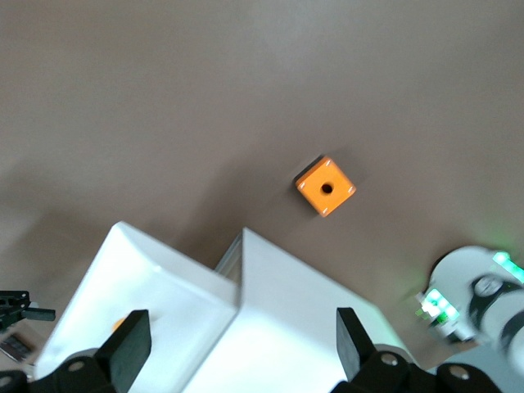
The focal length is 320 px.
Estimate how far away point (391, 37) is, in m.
0.55
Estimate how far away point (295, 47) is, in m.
0.55
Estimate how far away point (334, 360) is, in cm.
38.5
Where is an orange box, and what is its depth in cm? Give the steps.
Position in the image: (322, 184)
Edge pixels: (309, 168), (340, 204)
Apparent size = √((340 − 309)² + (204 − 168)²) = 48 px
Actual size ≈ 8.6 cm
Depth = focal length × actual size / apparent size = 320 × 8.6 / 48 = 57.3 cm
